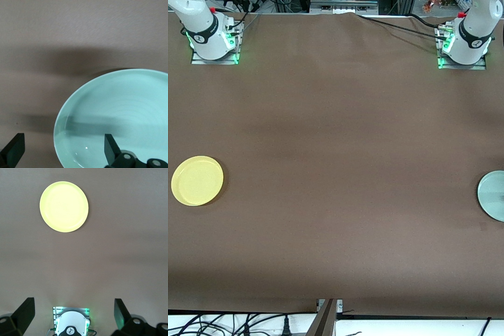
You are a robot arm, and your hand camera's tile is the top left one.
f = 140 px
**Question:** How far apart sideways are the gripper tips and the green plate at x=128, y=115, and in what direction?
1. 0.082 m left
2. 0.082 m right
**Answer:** 2

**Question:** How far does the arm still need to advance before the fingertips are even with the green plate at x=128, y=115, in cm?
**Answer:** 1.3 cm

